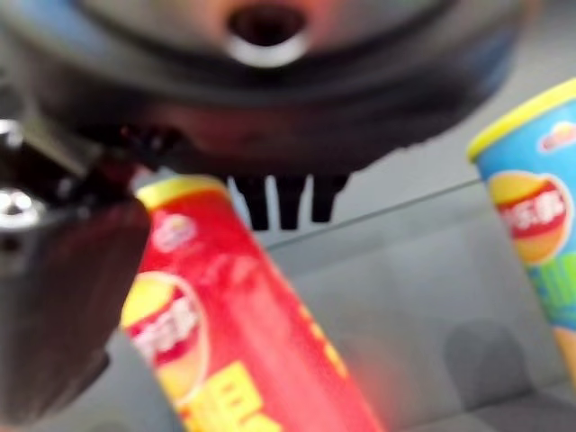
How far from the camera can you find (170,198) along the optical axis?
0.394 feet

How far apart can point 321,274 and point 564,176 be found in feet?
0.734

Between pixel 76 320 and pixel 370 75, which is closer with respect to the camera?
pixel 370 75

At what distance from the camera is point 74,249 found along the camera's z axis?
64 mm

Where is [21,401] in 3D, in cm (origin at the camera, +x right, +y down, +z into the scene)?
(-7.7, 5.1, 7.7)

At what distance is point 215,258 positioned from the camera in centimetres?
11.8

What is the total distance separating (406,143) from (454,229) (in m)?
0.295

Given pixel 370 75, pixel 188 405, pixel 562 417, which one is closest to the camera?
pixel 370 75

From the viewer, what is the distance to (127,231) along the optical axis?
0.076 metres

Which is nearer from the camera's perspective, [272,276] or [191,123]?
[191,123]

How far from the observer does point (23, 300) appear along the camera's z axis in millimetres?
61

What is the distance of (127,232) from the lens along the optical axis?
0.250ft

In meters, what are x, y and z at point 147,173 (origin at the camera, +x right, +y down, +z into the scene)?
(-0.037, -0.014, 0.071)

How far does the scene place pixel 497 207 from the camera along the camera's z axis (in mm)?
181

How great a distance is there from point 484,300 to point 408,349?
0.097 metres

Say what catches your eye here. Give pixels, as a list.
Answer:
- red can [244,333]

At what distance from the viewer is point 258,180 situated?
4.23 inches

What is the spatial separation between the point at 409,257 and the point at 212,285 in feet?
0.861
